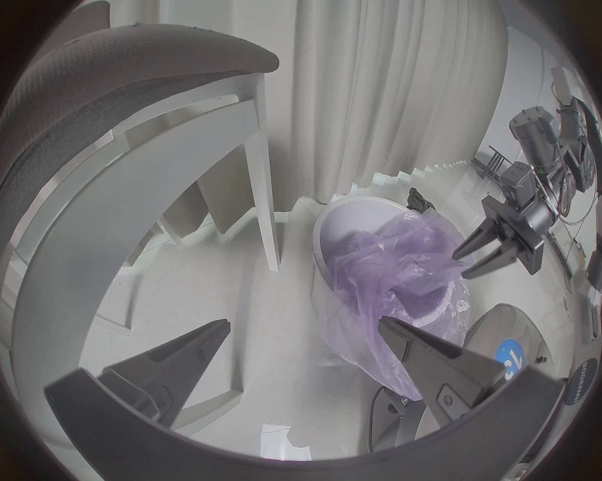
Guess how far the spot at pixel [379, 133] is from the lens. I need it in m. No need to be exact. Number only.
0.49
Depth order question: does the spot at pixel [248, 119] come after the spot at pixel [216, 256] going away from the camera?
No.
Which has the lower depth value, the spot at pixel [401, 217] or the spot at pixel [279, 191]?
spot at pixel [401, 217]
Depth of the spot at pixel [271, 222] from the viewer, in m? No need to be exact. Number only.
0.31
